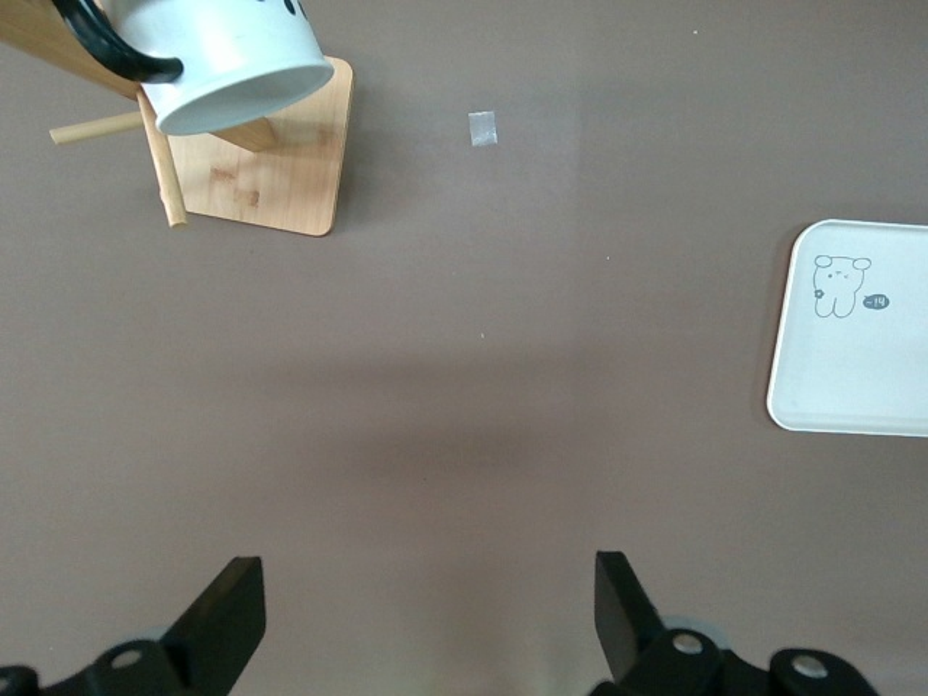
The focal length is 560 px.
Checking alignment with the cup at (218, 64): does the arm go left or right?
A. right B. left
B. left
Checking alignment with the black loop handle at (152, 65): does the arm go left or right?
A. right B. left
B. left
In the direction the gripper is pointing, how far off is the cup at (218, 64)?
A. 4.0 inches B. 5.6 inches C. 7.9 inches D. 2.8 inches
A. 4.0 inches
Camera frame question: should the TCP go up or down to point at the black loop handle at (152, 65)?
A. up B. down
A. up
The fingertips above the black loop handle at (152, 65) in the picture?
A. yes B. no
B. no
